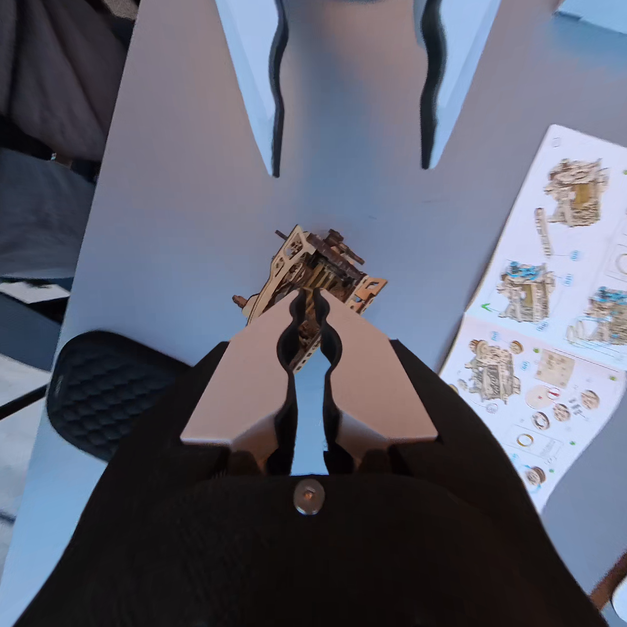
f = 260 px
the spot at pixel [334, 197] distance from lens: 22 cm
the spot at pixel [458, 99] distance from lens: 10 cm
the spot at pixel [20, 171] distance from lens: 22 cm
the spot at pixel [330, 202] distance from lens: 22 cm
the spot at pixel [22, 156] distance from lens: 22 cm
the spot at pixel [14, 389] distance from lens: 115 cm
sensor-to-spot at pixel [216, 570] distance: 4 cm
